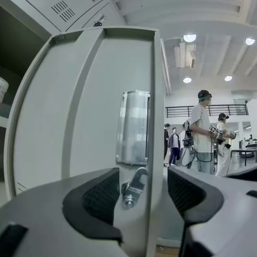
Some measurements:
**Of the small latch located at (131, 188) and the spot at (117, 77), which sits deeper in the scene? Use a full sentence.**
Between the small latch located at (131, 188) and the spot at (117, 77), the object deeper in the scene is the spot at (117, 77).

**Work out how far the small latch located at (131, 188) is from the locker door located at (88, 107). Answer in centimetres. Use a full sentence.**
The real-world distance between the small latch located at (131, 188) and the locker door located at (88, 107) is approximately 11.3 centimetres.

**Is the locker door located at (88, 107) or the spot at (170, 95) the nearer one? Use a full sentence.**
Out of the locker door located at (88, 107) and the spot at (170, 95), closest to the camera is the locker door located at (88, 107).

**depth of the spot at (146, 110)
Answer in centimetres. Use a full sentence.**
From the viewpoint of this photo, the spot at (146, 110) is 11.0 centimetres away.

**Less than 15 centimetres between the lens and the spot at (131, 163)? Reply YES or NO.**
YES

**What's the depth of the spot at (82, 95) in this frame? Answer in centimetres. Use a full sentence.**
The camera sees the spot at (82, 95) at a depth of 12.8 centimetres.

